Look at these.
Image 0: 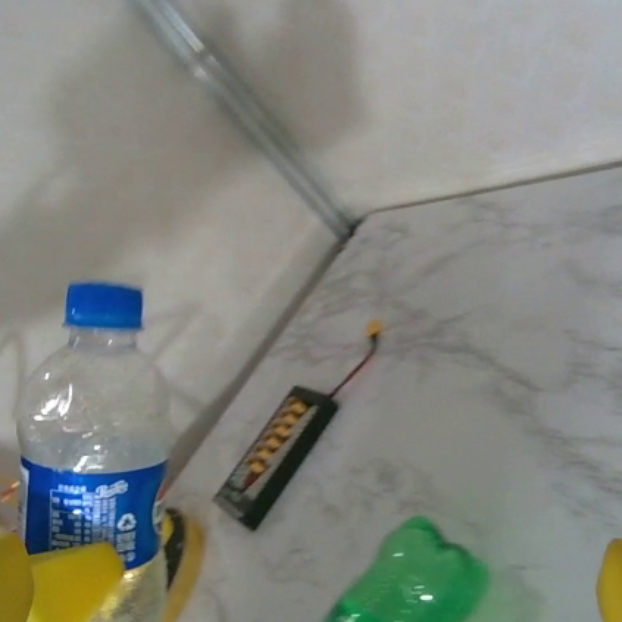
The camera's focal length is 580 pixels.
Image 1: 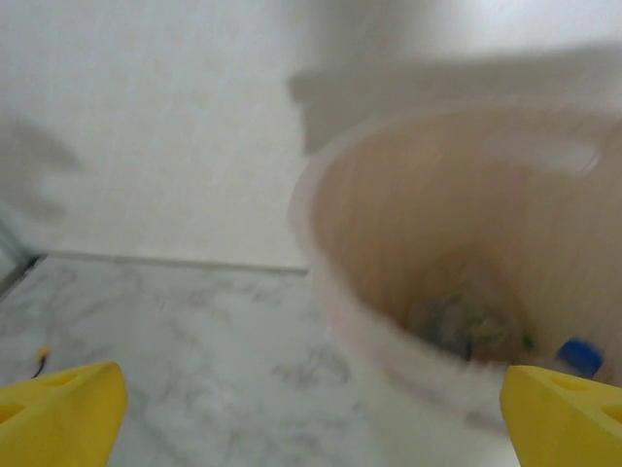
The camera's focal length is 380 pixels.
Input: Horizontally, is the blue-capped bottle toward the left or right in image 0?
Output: left
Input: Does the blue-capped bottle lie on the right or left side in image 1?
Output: right
